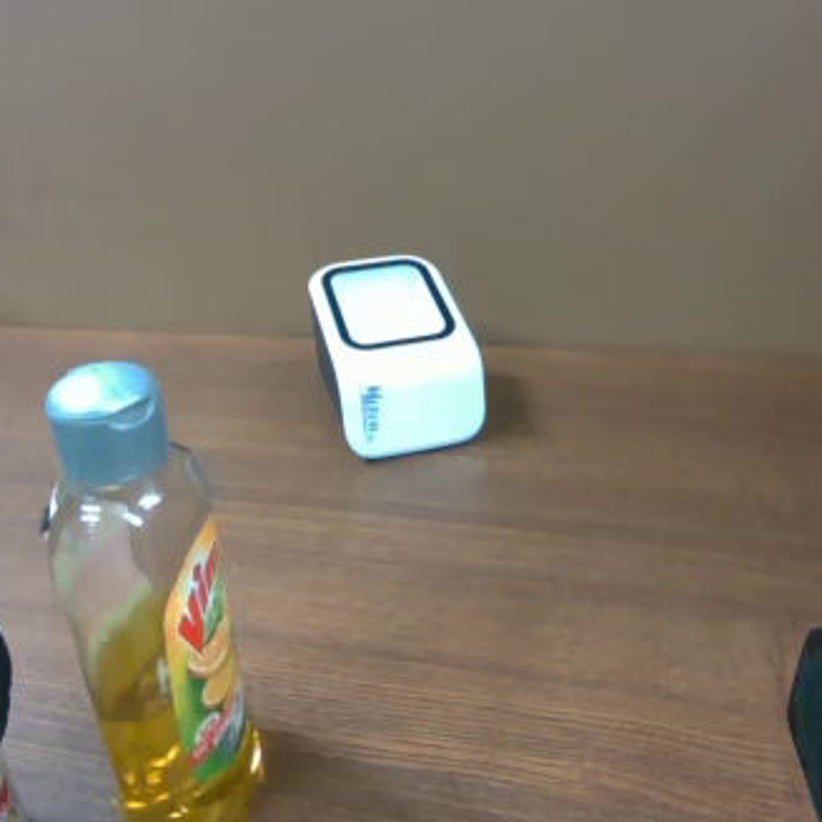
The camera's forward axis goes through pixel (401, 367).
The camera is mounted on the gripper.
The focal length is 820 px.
1. Measured from the gripper fingertips, where does the bottle sit? Use inches and the camera axes x right, y up, z backward, and give x, y, z.
(-2.9, -0.5, -5.2)
2. What move, in inches along the camera axes (x right, y up, z backward), would bring the gripper's fingertips exactly to the white barcode scanner?
(0.0, 1.6, -15.2)
